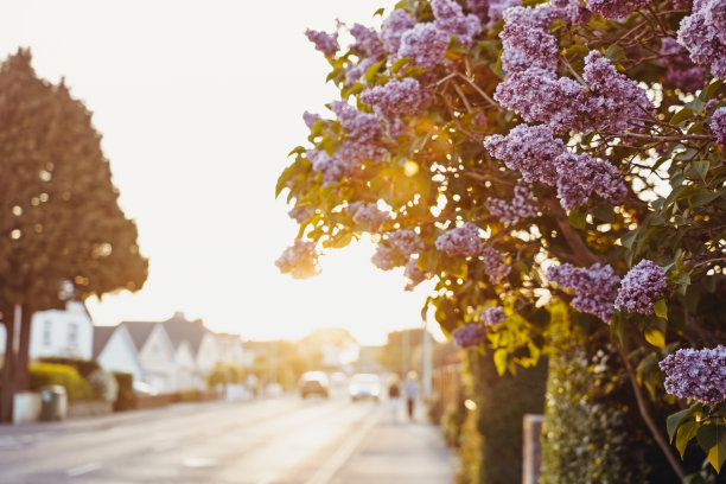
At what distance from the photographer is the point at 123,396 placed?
42.4 m

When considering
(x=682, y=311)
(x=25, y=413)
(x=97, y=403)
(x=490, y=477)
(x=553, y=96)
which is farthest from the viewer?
(x=97, y=403)

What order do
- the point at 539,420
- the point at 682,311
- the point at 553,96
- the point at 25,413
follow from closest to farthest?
the point at 553,96
the point at 682,311
the point at 539,420
the point at 25,413

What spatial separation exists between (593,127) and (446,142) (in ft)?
4.23

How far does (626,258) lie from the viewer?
13.0 ft

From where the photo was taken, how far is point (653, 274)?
3.28m

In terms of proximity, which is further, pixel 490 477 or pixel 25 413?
pixel 25 413

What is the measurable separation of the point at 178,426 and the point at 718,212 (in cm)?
2871

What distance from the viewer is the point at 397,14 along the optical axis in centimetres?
502

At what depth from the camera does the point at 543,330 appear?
5793 mm

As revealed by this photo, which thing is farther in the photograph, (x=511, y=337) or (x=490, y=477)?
(x=490, y=477)

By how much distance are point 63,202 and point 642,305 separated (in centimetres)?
3235

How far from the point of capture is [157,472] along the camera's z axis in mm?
16469

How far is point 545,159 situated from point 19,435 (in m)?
24.3

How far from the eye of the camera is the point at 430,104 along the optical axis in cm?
491

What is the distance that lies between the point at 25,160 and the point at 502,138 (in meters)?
30.9

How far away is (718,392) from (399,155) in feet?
6.63

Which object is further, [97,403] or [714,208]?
[97,403]

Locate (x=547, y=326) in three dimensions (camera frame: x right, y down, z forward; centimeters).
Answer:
(122, 56, 574)

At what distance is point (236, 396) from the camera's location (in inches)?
2613

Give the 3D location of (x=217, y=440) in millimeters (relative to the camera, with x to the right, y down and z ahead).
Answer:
(-4094, 5598, 24406)

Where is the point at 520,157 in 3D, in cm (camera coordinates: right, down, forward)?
(63, -34, 348)

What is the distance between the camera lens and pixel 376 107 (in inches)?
173
